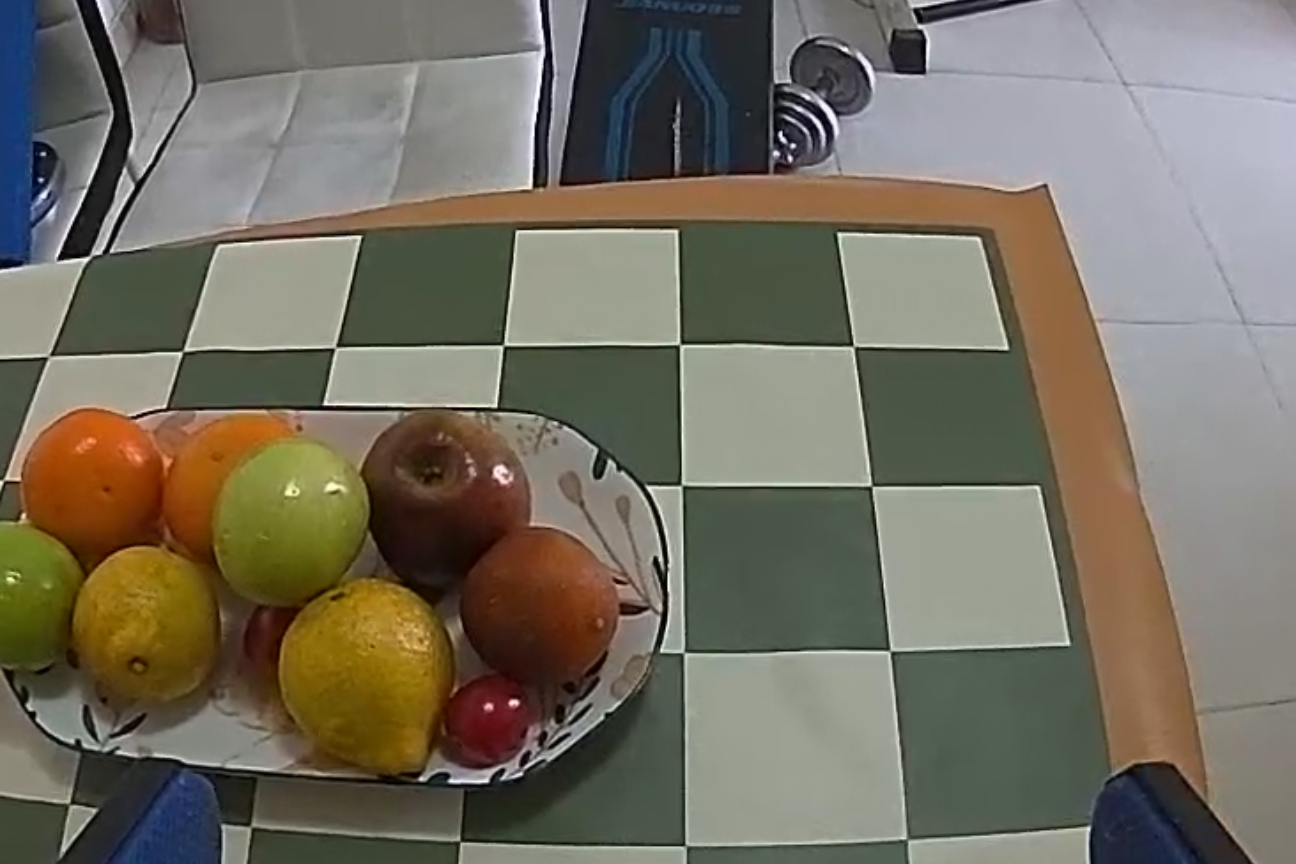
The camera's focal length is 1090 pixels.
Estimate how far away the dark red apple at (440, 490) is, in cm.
40.5
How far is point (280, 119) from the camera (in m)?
1.093
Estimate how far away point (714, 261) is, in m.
0.537
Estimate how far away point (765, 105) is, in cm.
153.6
